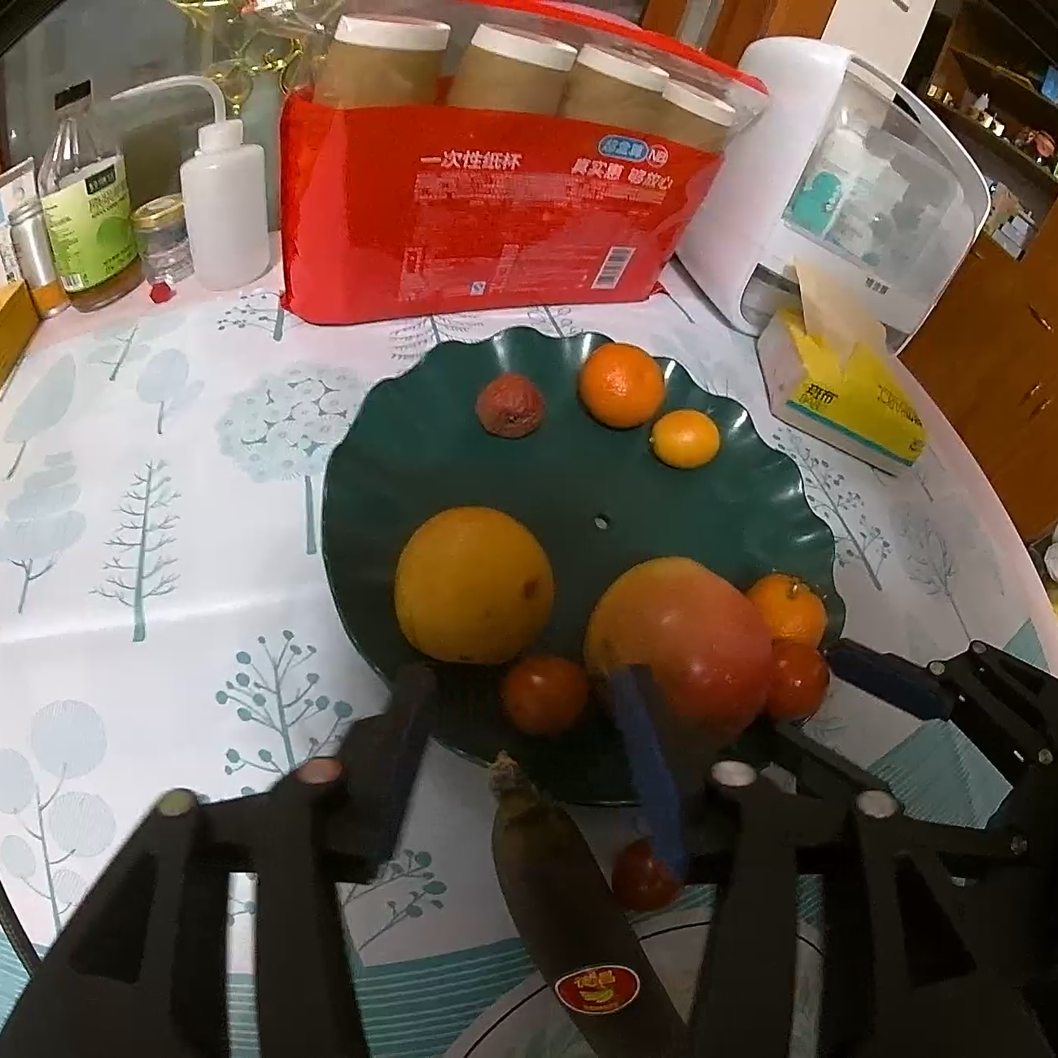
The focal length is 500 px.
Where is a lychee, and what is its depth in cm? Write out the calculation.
Position in the image: (511, 405)
Endpoints: (484, 430), (536, 386)
Size in pixels = √((536 − 484)² + (430 − 386)²) = 68 px
Real size ≈ 3.2 cm
Distance = focal length × real size / size in pixels = 500 × 3.2 / 68 = 23.5 cm
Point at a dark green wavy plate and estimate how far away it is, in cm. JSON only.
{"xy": [686, 497], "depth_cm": 24.5}
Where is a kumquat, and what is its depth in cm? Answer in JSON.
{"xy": [686, 438], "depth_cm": 23.8}
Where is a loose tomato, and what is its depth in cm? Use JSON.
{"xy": [645, 876], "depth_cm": 13.4}
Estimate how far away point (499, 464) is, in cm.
23.1
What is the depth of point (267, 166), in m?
0.257
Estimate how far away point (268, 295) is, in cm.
28.2
